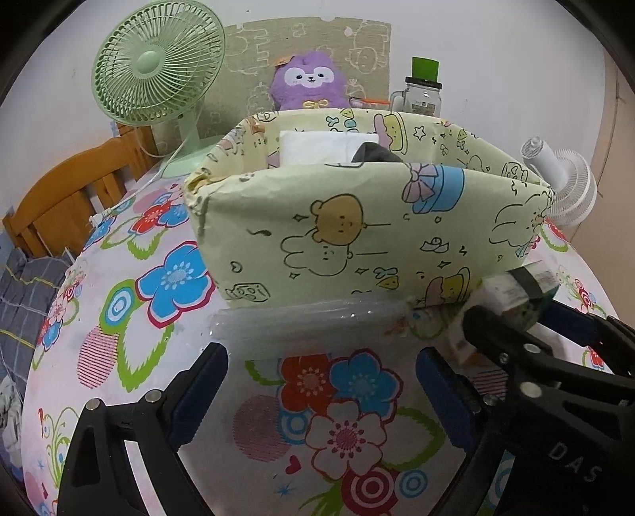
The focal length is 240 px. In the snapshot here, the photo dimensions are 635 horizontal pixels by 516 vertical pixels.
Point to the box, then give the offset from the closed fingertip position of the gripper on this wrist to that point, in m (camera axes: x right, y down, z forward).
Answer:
[357, 222], offset (0.015, -0.056, -0.038)

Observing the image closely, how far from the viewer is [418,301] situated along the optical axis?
142 mm

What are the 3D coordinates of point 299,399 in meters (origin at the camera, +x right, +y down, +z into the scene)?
(-0.012, 0.066, 0.122)

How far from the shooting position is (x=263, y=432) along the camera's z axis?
109 millimetres

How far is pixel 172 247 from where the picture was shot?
0.212 meters

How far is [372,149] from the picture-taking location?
0.137 m

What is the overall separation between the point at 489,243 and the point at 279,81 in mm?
449

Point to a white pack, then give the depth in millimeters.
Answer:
[318,147], 184 millimeters

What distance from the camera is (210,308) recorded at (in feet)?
0.535

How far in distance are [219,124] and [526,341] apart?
61.7 centimetres

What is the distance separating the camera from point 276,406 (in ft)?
0.389

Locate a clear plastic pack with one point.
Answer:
(310, 322)

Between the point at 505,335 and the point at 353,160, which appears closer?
the point at 505,335

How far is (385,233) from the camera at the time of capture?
9.7 centimetres

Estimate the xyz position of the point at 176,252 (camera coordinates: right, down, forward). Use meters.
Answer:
(-0.140, -0.025, 0.208)

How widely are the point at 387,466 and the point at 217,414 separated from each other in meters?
0.096

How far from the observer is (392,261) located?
112 mm

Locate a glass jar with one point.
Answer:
(423, 95)

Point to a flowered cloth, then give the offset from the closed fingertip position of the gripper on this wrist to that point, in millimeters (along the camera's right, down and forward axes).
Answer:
(341, 417), offset (12, 39, -16)

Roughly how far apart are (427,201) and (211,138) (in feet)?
1.645

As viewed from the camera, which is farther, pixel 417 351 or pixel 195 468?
pixel 417 351

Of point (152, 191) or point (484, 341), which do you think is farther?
point (152, 191)

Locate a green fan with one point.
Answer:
(159, 76)
